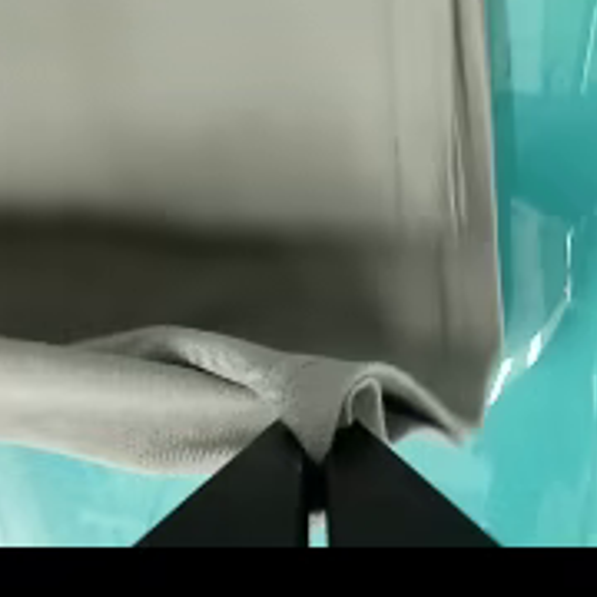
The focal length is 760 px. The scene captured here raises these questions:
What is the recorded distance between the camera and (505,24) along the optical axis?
216mm

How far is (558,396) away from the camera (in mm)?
259

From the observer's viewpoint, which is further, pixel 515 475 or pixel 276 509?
pixel 515 475

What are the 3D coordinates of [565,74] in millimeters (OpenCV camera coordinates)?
(75, -63, 219)

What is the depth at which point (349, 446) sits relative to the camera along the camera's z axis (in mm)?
137

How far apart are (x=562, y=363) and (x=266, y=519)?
0.17m

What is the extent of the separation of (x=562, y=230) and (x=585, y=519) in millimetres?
110

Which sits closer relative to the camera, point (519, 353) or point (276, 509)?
point (276, 509)

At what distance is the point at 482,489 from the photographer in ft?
0.93

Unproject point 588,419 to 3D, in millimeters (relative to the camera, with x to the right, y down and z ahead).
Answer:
(98, 41, 259)

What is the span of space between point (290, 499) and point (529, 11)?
161 mm

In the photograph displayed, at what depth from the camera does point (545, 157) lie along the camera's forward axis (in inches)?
8.98

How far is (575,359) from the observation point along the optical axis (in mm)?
252

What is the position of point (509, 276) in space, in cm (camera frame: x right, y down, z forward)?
(6.7, -0.7, 24.3)

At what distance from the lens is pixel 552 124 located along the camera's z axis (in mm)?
224

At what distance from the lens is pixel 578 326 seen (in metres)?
0.25

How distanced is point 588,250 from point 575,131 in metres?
0.04

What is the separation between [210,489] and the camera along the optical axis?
122 millimetres

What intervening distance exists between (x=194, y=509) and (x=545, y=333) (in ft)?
0.55
